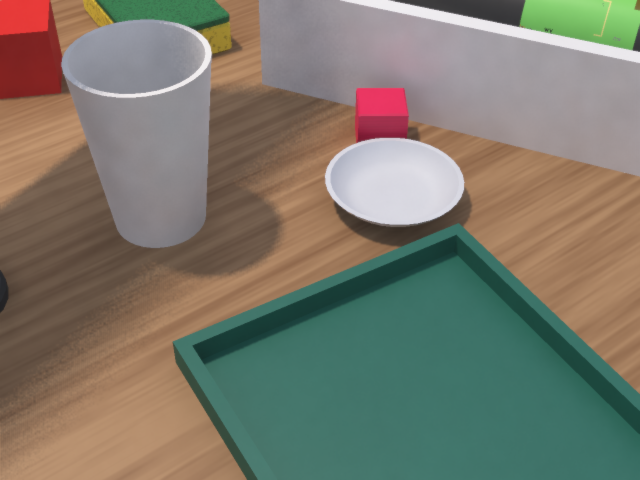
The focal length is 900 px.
real distance the surface at (542, 63) to the bowl located at (394, 181) (inches):
4
the bowl located at (394, 181) farther than the cup located at (146, 128) by (inches):
4
the cube located at (381, 113) distance from lens (inches):
21
distance camera to the surface at (243, 194) (inches):
21
viewer distance to the surface at (131, 298) (inches):
19
dist the cube located at (381, 113) to the surface at (131, 298) (inches):
7
depth at the surface at (519, 289) (inches):
18
